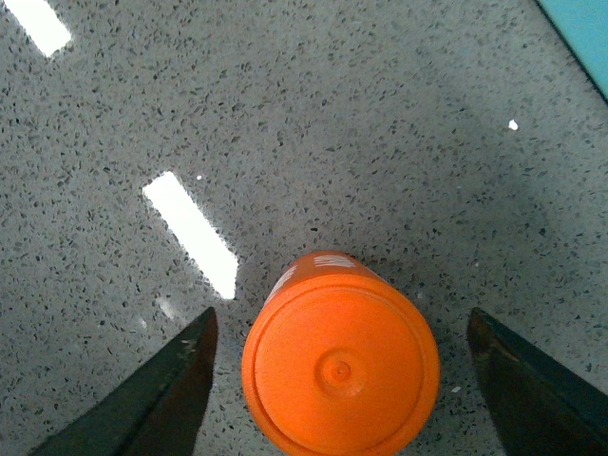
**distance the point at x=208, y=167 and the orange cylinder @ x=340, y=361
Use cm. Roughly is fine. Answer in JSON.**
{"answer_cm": 11}

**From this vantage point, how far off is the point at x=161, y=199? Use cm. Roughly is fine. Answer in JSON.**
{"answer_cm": 16}

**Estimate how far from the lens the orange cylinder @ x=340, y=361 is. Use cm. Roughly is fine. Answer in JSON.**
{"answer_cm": 9}

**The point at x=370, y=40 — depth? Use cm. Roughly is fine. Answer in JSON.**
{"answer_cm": 16}

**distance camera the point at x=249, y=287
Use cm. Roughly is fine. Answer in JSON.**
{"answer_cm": 16}

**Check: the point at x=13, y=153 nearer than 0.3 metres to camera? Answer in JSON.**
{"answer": true}

